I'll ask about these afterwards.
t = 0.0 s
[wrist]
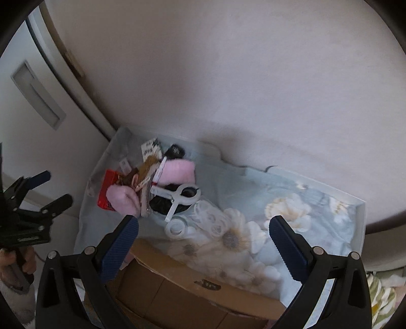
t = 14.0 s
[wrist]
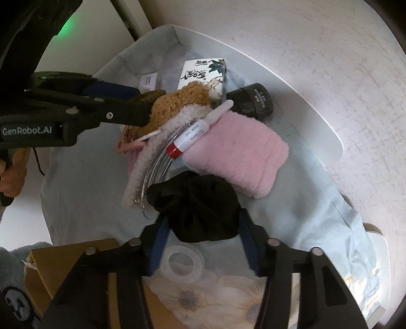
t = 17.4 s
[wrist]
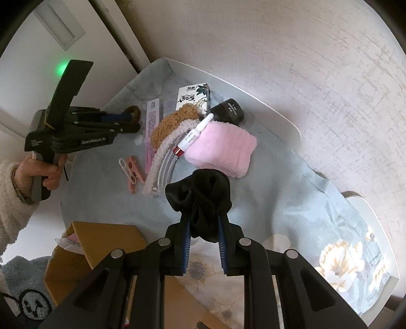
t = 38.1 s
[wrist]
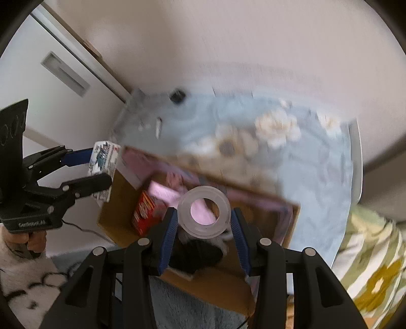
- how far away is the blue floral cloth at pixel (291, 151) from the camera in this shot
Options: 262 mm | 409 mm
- 262 mm
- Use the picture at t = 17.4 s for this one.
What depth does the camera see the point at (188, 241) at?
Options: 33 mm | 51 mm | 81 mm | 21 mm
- 81 mm
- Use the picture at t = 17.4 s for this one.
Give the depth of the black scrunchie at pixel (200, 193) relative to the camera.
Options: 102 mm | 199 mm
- 102 mm
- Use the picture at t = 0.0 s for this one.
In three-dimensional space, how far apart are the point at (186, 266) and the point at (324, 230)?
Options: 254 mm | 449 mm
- 254 mm
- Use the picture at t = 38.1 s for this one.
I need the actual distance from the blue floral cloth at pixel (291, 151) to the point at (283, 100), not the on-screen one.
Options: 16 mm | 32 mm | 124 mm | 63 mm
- 124 mm
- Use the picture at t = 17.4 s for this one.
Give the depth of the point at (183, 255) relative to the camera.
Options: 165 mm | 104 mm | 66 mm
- 66 mm
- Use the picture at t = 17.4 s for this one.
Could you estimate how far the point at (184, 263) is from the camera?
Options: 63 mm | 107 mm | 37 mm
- 63 mm
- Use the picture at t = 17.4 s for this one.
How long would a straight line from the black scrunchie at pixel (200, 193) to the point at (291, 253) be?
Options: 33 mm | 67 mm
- 67 mm
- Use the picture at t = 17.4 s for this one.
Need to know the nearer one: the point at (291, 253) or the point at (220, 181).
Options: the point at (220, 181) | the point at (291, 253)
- the point at (291, 253)
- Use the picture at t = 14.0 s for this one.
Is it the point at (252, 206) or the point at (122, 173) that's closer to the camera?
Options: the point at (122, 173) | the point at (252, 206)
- the point at (252, 206)
